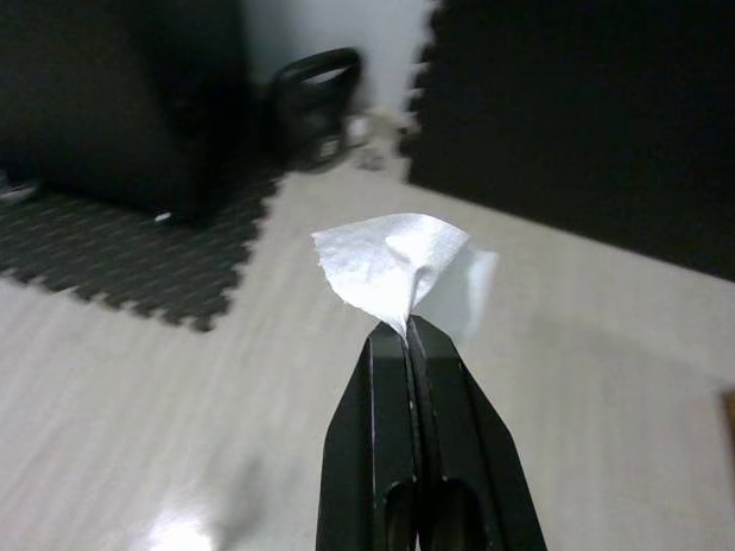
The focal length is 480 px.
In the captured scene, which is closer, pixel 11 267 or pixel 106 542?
pixel 106 542

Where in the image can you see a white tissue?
(393, 267)

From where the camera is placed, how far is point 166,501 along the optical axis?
2.253 feet

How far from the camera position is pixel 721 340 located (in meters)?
0.906

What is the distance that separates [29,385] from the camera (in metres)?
0.747

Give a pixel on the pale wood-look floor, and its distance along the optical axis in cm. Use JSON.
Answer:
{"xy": [127, 392], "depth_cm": 75.6}

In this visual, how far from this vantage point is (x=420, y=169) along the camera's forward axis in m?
0.973

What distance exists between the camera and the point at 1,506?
0.666m

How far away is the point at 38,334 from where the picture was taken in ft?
2.590

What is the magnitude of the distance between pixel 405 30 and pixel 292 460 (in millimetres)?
758

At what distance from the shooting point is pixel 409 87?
3.094ft

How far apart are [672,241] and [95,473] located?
1052 millimetres

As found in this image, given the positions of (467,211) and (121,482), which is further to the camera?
(467,211)

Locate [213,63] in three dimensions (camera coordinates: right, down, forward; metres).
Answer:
(-0.263, -0.362, 0.815)

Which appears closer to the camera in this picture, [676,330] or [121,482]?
[121,482]

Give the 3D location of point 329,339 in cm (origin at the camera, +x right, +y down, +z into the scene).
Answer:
(-6.4, 10.9, 83.1)

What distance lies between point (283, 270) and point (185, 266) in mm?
174

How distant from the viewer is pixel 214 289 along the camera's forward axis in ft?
2.789

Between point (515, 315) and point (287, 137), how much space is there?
54.6cm
